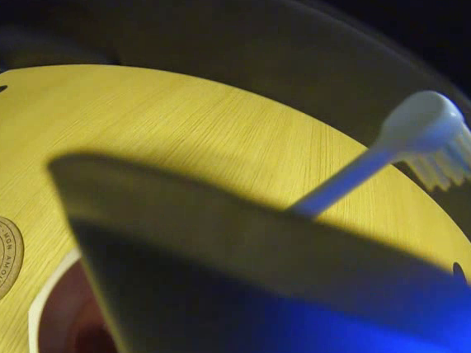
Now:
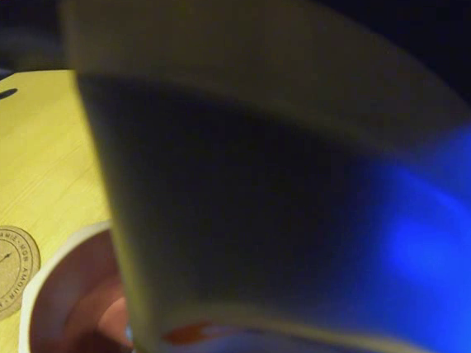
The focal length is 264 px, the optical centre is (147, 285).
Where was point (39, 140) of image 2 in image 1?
[25, 133]
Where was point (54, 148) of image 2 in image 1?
[39, 140]
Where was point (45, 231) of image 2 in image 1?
[29, 219]
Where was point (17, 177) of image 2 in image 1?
[4, 169]
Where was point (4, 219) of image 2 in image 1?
out of view
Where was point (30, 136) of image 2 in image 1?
[17, 130]
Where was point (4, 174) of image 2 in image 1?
out of view
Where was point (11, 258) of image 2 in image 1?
out of view
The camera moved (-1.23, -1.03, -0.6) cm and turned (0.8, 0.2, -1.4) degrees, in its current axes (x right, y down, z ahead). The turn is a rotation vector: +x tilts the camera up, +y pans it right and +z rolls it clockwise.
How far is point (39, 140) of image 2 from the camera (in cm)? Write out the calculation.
Same point in image 1: (25, 133)
Lens distortion: too large to triangulate
Depth by eye ~ 24.7 cm
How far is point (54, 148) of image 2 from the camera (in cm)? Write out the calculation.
Same point in image 1: (39, 140)
Lens distortion: too large to triangulate
Depth by eye ~ 23.9 cm
